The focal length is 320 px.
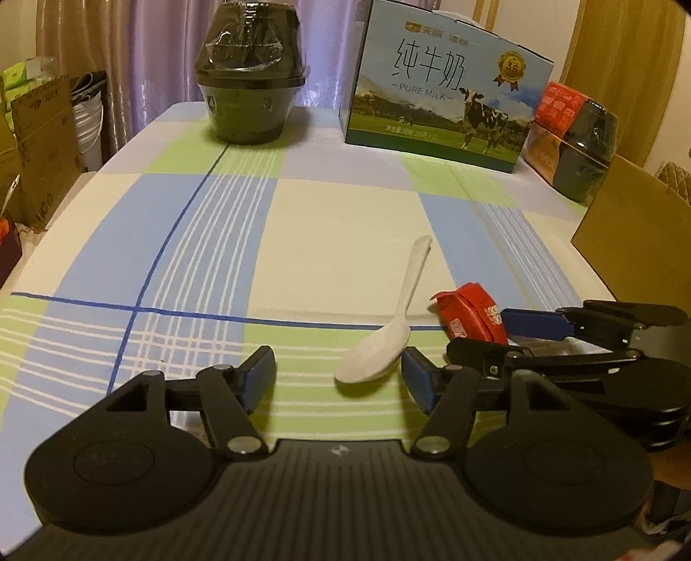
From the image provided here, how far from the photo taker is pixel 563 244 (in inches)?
12.53

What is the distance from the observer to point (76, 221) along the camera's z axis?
21.4 cm

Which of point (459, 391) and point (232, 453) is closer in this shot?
point (232, 453)

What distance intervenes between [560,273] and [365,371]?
247mm

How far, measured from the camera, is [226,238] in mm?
230

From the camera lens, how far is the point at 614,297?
26.2 centimetres

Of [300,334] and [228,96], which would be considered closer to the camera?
[300,334]

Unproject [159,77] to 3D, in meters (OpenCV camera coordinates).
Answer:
(-0.752, -0.815, 0.997)

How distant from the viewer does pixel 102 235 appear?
8.19 inches

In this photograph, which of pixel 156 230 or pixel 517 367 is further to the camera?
pixel 156 230

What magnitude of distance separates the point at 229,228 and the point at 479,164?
0.374 m

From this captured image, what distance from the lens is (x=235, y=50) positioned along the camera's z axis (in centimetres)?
25.7

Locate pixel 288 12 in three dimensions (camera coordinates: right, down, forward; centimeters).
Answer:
(-5.6, -28.3, 26.0)

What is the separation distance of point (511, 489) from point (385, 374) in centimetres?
12.8

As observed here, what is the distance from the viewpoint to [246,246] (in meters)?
0.227

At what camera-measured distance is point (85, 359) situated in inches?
5.40

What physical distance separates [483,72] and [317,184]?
0.894ft

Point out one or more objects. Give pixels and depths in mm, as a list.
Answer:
- spoon (380, 341): 163 mm
- tabletop (346, 225): 266 mm
